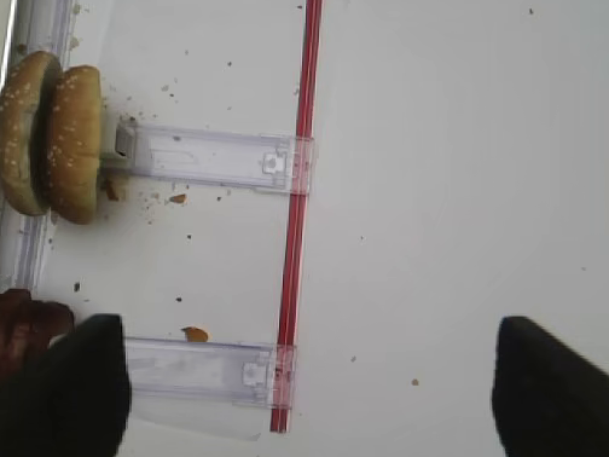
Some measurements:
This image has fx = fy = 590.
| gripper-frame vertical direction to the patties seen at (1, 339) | Down. |
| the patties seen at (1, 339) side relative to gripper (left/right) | Left. |
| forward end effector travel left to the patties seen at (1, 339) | 15.9 centimetres. |
